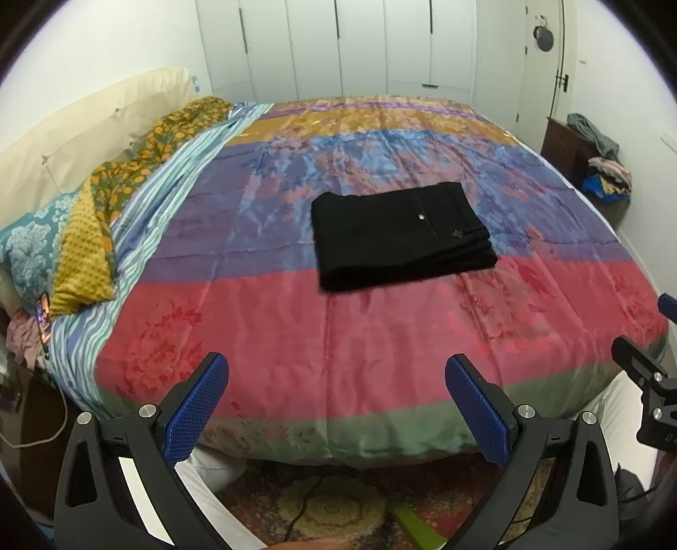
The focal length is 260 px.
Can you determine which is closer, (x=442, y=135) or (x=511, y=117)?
(x=442, y=135)

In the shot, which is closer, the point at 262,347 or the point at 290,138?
the point at 262,347

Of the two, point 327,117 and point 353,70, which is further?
point 353,70

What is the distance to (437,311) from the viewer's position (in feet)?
1.14

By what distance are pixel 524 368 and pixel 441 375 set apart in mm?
119

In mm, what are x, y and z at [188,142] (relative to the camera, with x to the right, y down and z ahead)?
(-573, -537, 802)

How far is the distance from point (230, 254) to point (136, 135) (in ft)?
3.22

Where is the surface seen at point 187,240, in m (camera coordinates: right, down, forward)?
(-0.327, -0.086, 0.510)

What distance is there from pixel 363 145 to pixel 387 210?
1.339ft

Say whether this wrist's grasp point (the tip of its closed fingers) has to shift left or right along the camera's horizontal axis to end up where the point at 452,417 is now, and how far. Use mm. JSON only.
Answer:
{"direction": "right", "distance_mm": 134}

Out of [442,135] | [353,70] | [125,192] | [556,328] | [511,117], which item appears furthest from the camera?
[511,117]

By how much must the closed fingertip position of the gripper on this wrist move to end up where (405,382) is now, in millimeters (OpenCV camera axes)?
(83, 86, 152)

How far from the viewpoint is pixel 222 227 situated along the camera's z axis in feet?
1.72

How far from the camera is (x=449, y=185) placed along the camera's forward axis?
47.1 cm

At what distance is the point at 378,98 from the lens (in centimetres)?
122.4

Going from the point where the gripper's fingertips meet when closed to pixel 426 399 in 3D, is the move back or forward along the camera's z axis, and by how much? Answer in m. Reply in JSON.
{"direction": "forward", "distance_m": 0.131}

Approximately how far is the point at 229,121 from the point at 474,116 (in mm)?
1280

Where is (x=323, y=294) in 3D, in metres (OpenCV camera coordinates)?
(-0.016, 0.023, 0.391)

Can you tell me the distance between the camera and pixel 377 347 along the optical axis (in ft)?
1.05

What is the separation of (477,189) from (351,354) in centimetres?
51.1

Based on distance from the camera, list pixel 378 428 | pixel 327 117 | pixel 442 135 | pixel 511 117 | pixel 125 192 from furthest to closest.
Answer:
pixel 511 117, pixel 327 117, pixel 442 135, pixel 125 192, pixel 378 428

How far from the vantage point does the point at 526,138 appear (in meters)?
2.06

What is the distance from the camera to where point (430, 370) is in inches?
11.32

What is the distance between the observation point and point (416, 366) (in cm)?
29.5

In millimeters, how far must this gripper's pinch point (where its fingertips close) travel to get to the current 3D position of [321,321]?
229

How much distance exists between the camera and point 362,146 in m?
0.74

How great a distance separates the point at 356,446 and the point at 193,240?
19.80 inches
